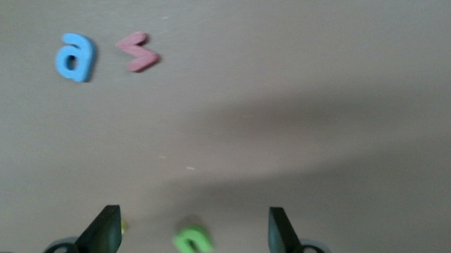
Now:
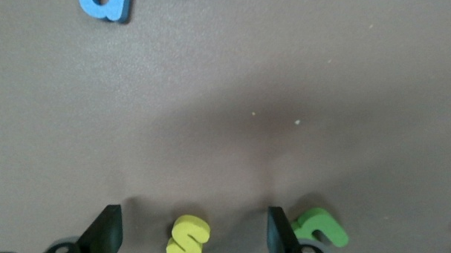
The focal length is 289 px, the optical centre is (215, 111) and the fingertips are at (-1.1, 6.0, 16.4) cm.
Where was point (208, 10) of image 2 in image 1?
[143, 83]
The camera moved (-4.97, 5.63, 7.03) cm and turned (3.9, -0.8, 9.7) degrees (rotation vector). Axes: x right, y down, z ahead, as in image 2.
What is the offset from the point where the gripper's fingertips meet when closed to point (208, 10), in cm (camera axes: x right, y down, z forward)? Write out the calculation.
Same point in image 1: (143, 83)
Lens distortion: small
With the camera's turn undone = (143, 83) rotated by (-3.9, 0.8, -9.7) degrees = (145, 115)
Shift in y = 115 - 10 = 105 px
Pixels from centre = 115 - 111 = 4 px
Depth = (focal length × move down - pixels from centre × move ahead) / shift = (289 × 5.63 - 4 × 7.03) / 105 = (1627.07 - 28.12) / 105 = 1598.95 / 105 = 15.2 cm
Right of the camera = (x - centre x) × depth / focal length = (208 - 215) × 15.2 / 289 = -0.4 cm
Down from the camera = (y - centre y) × depth / focal length = (10 - 111) × 15.2 / 289 = -5.3 cm
From the fingertips = (right, down, depth) - fingertips = (-0.4, -5.3, 15.2) - (-1.1, 6.0, 16.4) = (0.7, -11.3, -1.2) cm
Is that point where the fingertips would close? no
